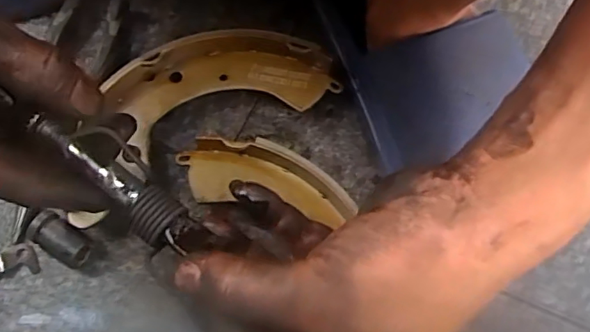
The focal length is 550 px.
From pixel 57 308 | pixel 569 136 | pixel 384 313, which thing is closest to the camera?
pixel 384 313

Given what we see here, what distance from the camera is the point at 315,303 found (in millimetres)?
190

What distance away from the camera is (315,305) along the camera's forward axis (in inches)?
7.47

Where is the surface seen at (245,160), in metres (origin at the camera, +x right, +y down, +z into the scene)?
(-0.034, -0.004, 0.377)

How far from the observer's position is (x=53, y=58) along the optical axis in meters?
0.214

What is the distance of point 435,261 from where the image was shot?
19.4 centimetres

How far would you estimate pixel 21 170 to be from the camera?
220mm

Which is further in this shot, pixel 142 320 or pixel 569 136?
pixel 142 320

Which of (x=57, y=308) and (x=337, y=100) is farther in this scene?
(x=337, y=100)

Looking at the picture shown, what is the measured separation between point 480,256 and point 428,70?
18.6 centimetres

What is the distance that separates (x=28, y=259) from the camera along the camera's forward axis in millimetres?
366

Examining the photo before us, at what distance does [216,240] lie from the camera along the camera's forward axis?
9.54 inches

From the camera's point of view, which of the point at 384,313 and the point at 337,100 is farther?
the point at 337,100

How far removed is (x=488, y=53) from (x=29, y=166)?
0.937 ft

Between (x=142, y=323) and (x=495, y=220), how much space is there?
248 mm

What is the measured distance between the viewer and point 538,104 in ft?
0.755

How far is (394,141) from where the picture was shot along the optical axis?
37.9cm

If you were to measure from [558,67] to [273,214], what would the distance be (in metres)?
0.138

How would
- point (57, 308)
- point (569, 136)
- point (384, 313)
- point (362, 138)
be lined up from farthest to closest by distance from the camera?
point (362, 138), point (57, 308), point (569, 136), point (384, 313)

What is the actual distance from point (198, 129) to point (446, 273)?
0.864 ft

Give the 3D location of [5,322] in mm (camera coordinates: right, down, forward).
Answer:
(-185, 99, 352)

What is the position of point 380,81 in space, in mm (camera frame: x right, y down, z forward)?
(60, -60, 392)

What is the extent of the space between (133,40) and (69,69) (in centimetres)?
23.1
